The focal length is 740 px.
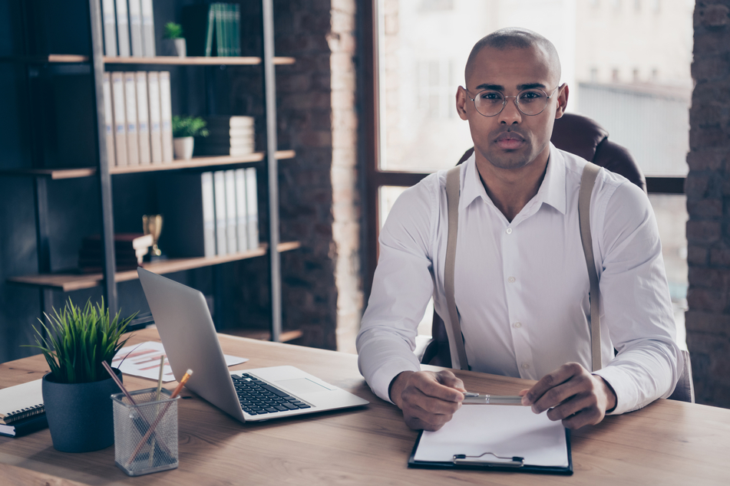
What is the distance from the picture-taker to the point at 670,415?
3.88ft

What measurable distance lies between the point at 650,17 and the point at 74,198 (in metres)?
2.26

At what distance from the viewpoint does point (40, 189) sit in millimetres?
2657

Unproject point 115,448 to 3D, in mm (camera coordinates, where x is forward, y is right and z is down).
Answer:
(1029, -345, 284)

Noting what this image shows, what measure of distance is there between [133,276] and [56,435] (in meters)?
1.61

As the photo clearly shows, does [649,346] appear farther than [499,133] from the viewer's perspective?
No

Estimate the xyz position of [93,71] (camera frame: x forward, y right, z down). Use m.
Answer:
(2.39, -0.87, -0.55)

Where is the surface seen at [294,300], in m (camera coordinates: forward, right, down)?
(3.45, -0.33, 0.27)

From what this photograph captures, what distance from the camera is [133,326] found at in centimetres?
233

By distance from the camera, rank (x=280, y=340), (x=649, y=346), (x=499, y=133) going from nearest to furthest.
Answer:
(x=649, y=346)
(x=499, y=133)
(x=280, y=340)

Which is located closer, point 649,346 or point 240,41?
point 649,346

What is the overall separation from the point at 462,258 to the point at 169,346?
0.65m

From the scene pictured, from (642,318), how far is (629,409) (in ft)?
0.75

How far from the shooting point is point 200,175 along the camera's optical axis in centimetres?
287

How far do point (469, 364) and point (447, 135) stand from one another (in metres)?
1.81

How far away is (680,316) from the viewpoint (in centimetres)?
283

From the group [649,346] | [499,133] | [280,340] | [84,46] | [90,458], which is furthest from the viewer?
[280,340]

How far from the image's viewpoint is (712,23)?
238cm

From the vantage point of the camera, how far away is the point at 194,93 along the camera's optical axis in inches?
130

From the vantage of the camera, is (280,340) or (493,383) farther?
(280,340)

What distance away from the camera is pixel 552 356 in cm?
159

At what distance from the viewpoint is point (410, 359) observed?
1.34 meters

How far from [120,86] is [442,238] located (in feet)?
4.81
